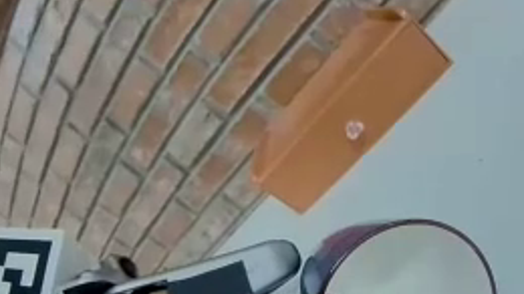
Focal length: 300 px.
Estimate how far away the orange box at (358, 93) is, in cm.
31.3
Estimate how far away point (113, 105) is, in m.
0.432
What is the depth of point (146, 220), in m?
0.528
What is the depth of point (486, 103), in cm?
21.9
